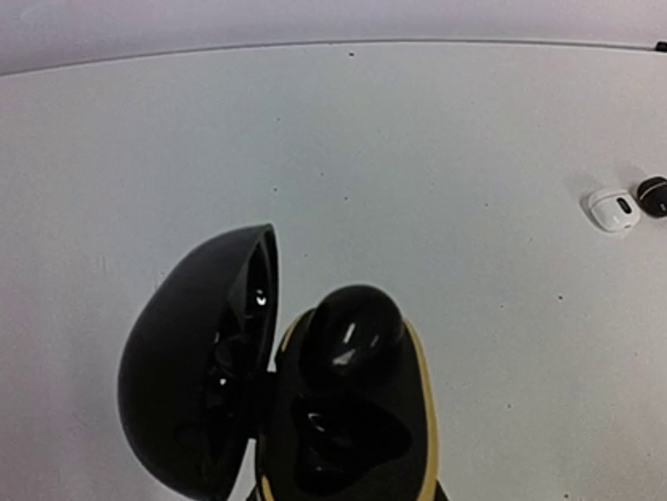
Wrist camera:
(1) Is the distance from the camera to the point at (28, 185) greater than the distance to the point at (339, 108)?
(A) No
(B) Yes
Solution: A
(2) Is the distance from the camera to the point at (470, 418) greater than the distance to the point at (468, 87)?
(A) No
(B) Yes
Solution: A
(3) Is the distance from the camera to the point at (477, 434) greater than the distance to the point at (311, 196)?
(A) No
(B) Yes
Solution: A
